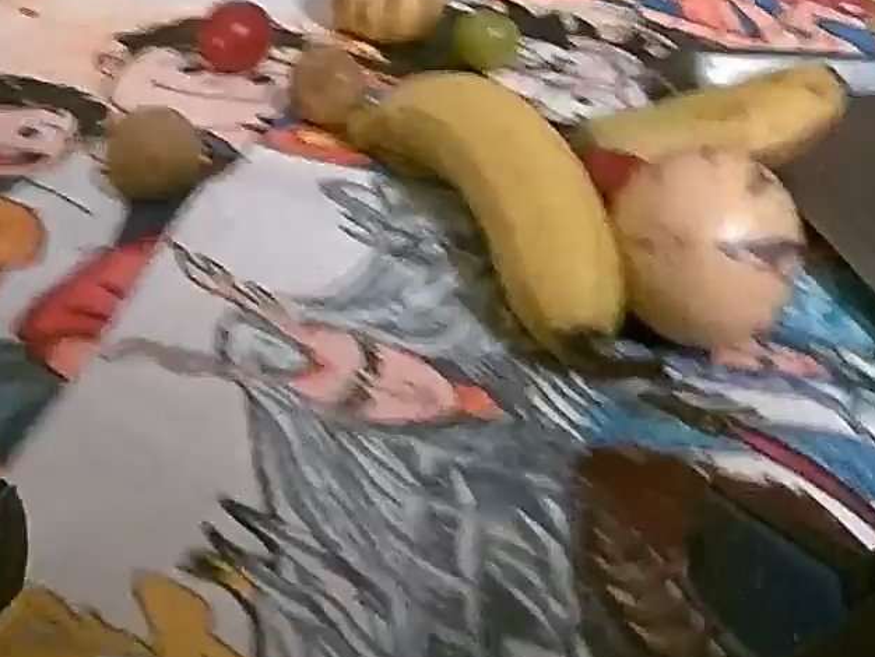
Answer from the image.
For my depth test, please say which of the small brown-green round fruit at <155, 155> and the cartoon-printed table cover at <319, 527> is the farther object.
Ranking the small brown-green round fruit at <155, 155> and the cartoon-printed table cover at <319, 527> by depth, the farther comes out as the small brown-green round fruit.

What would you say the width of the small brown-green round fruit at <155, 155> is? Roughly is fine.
For the small brown-green round fruit at <155, 155>, the width is 0.03 m.

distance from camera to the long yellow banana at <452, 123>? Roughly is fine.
From where the picture was taken, the long yellow banana at <452, 123> is about 0.29 m away.

